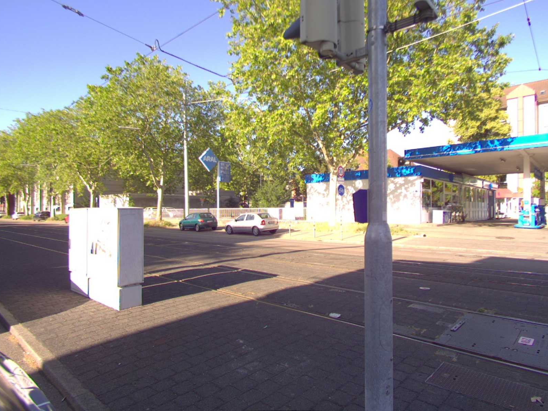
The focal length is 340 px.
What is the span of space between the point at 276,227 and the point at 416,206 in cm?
949

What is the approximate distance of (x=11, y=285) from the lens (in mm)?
6687

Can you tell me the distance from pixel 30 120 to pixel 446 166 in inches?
2313

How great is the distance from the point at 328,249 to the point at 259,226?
8973 mm

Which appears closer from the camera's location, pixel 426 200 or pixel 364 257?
pixel 364 257

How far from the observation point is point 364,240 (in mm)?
16952

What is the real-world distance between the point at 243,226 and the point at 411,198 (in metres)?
11.4

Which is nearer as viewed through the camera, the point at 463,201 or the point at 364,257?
the point at 364,257

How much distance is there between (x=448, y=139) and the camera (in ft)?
169

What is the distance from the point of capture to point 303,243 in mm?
16081

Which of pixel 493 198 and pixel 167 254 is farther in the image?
pixel 493 198

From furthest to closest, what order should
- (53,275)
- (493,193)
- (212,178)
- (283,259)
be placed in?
(212,178) → (493,193) → (283,259) → (53,275)

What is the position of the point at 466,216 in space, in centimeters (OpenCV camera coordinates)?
(1507, 85, 2614)

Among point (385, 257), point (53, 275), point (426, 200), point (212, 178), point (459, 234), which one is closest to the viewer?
point (53, 275)

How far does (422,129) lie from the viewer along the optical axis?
66.6 ft

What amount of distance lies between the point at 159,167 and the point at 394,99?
37.6 meters

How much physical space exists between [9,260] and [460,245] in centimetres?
1590

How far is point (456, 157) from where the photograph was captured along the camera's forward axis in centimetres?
2190

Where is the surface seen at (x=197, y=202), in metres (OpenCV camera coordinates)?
(-11.78, -0.47, 53.46)

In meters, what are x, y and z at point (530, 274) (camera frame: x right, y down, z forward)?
(5.26, 1.38, 6.84)

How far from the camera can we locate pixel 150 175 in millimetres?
38462

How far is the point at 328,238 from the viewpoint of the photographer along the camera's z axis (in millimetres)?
18327

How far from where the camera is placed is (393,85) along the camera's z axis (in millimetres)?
1898
